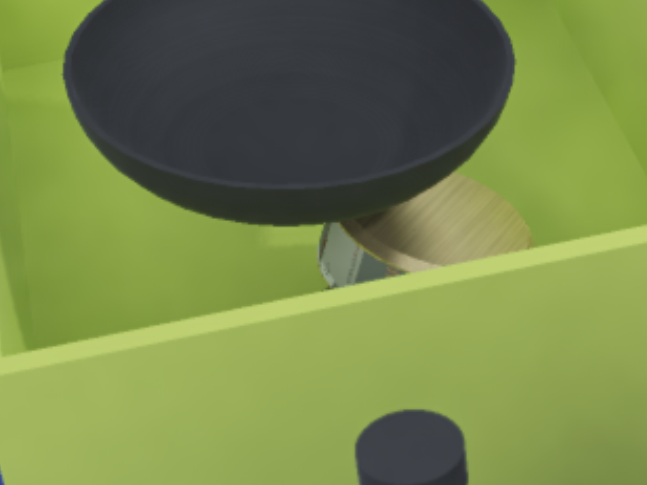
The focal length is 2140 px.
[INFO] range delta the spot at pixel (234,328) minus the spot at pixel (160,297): -209 millimetres
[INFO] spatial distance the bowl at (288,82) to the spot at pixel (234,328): 210 millimetres
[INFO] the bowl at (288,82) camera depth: 913 millimetres
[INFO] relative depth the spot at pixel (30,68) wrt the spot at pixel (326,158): 232 millimetres
